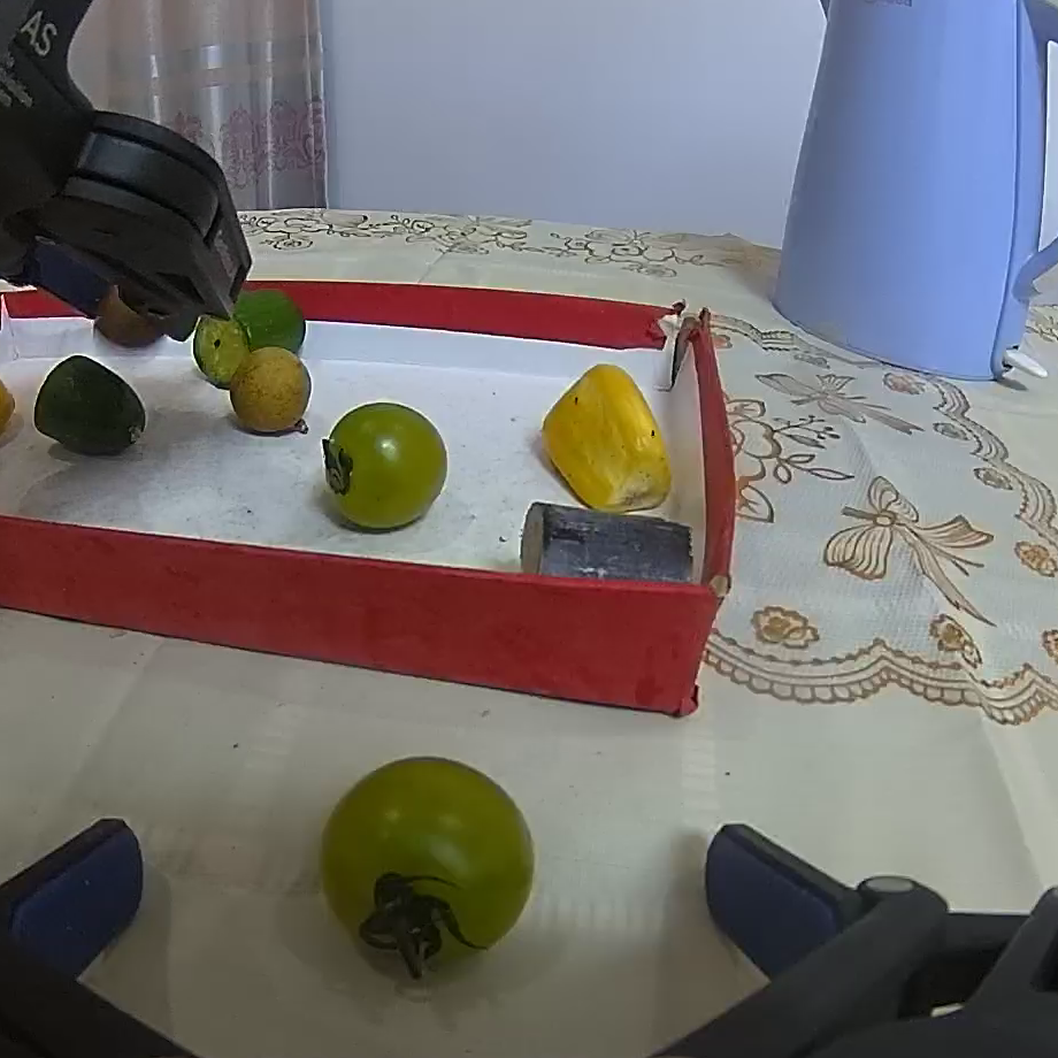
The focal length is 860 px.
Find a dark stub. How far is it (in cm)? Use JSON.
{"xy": [606, 542], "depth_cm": 17.7}
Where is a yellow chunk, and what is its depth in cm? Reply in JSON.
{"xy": [606, 455], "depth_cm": 24.3}
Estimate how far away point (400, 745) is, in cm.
17.9
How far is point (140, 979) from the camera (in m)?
0.13
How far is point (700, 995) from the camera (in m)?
0.13
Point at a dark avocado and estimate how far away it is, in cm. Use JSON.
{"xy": [91, 404], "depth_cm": 26.4}
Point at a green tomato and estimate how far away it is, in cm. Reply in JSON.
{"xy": [428, 852], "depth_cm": 12.8}
